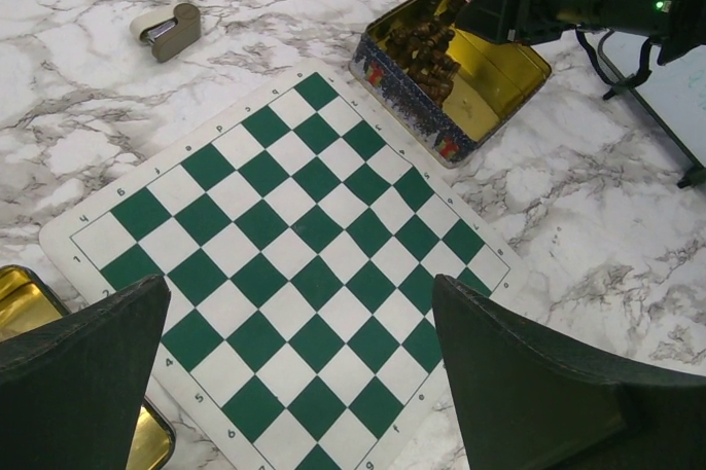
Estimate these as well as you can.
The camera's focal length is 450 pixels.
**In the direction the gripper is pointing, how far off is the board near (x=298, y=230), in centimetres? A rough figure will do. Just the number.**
18

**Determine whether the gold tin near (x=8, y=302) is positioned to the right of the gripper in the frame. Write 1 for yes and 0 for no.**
0

